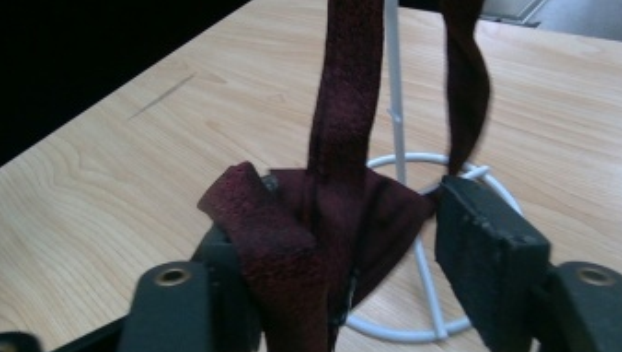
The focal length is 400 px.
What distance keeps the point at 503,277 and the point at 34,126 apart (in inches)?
27.97

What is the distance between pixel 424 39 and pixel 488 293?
0.36 meters

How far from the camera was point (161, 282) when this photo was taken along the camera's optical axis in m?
0.07

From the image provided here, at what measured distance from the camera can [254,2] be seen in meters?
0.56

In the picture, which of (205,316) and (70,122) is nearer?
(205,316)

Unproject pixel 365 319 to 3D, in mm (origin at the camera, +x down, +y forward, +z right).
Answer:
(78, 213, 30)

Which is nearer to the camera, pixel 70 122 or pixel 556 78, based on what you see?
pixel 556 78

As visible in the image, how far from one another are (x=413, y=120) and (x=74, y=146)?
0.34m

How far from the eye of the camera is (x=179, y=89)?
1.448 feet

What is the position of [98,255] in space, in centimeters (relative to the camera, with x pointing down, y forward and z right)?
(5.9, 30.0, -15.8)

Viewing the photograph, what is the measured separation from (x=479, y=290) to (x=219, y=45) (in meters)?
0.47

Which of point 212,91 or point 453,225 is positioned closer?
point 453,225

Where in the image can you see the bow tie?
(306, 234)

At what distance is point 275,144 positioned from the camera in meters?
0.34

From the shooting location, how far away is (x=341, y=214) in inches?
3.56

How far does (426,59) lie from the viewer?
0.37m

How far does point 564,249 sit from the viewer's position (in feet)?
0.70

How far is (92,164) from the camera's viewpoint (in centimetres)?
38.4
